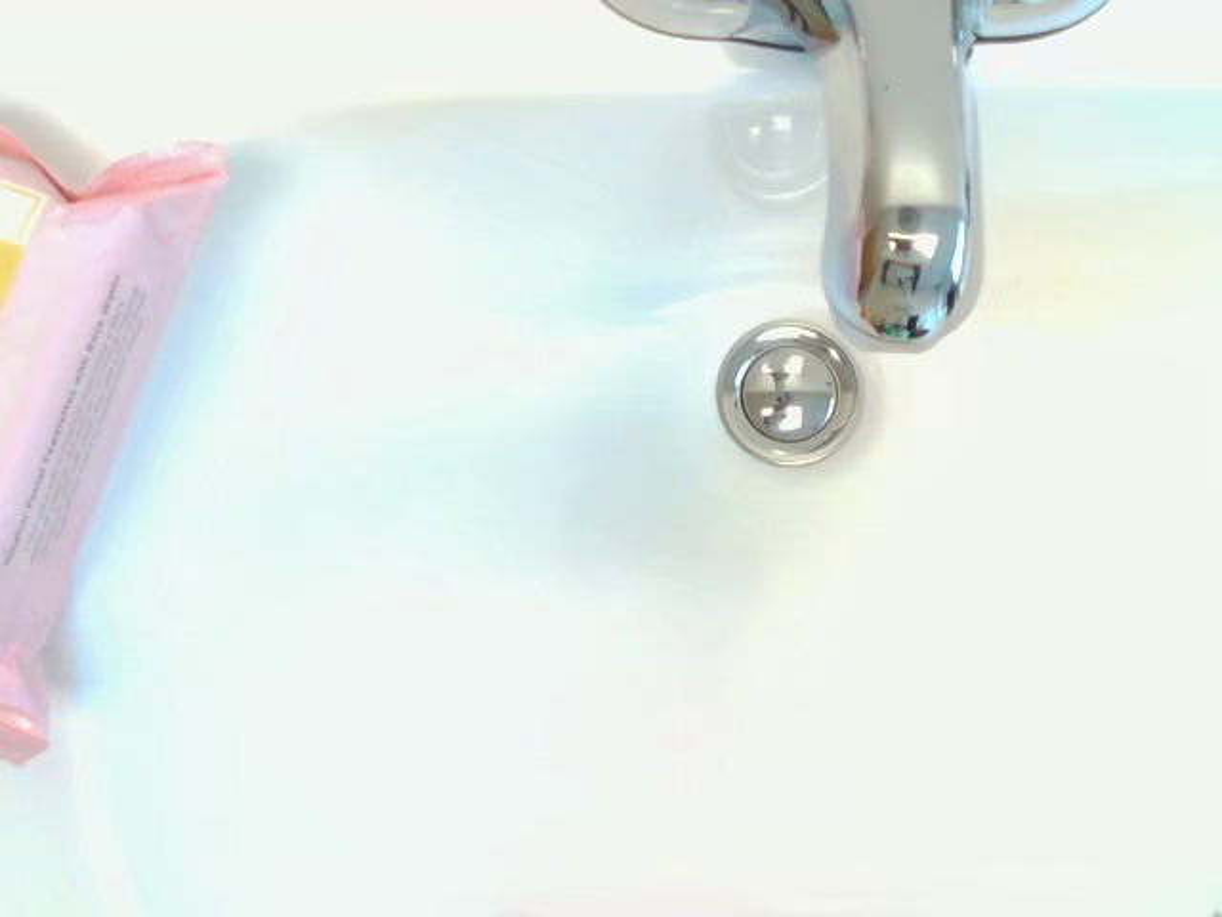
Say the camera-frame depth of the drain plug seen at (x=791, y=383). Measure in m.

0.414 meters

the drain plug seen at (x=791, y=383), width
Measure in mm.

51 millimeters

